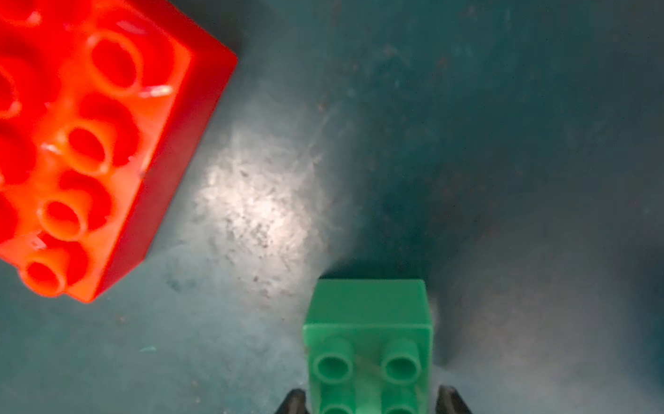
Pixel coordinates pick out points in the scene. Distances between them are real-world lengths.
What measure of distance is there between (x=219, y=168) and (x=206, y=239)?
22 mm

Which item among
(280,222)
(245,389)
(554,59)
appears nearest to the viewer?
(554,59)

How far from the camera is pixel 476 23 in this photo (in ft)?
0.237

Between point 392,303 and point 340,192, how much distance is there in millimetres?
32

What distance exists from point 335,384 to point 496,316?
54 millimetres

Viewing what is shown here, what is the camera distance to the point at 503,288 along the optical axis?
0.091 meters

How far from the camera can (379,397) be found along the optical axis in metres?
0.080

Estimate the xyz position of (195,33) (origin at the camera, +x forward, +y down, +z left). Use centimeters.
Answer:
(7.2, -3.4, 2.8)

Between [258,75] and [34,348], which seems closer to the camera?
[258,75]

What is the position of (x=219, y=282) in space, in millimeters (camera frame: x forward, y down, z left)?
(103, 23, 35)

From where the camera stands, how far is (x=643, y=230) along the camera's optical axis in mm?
81

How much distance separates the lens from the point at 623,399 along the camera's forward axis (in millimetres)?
99

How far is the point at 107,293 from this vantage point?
109mm

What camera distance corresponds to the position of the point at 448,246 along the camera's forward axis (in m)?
0.089

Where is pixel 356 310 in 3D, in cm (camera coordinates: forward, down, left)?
(8.0, 2.5, -0.7)

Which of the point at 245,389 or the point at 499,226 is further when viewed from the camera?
the point at 245,389

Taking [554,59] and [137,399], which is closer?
[554,59]

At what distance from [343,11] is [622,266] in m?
0.101

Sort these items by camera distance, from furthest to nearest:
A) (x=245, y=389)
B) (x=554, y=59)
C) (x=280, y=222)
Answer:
(x=245, y=389) > (x=280, y=222) > (x=554, y=59)

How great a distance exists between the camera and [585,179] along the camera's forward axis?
0.259 feet

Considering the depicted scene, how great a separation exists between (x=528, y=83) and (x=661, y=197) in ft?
0.159

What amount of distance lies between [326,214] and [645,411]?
0.132 meters

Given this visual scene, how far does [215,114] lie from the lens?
8.6cm
